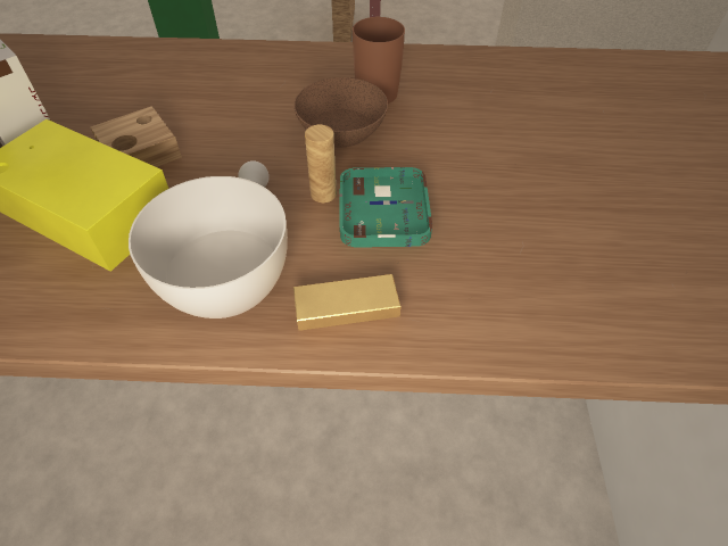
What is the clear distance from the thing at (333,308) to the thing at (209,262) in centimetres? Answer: 1.5
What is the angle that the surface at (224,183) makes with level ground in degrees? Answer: 88
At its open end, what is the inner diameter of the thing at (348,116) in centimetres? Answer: 10.7
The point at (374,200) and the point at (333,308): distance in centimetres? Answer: 15.5
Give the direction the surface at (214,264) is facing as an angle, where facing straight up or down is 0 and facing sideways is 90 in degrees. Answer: 0
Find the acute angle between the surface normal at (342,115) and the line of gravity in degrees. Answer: 0
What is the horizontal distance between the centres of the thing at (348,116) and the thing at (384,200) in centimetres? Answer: 14.4
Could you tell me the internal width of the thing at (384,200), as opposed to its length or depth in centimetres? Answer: 8.6
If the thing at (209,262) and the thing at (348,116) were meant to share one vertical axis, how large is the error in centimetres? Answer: 24.9
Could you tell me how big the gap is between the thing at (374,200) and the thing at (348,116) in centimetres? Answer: 3.7
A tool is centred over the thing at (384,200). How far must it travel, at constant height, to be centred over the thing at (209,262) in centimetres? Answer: 17.9
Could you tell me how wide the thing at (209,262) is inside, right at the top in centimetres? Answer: 12.9
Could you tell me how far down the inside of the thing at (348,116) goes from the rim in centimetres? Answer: 3.3
